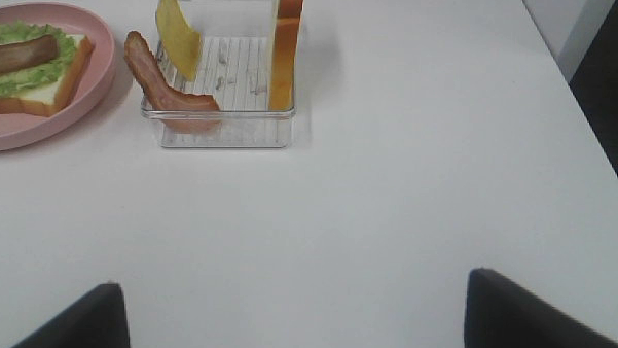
> Which way, and how far, should the hand shift sideways to be centered on the bread slice at (x=43, y=101)?
left 0.221 m
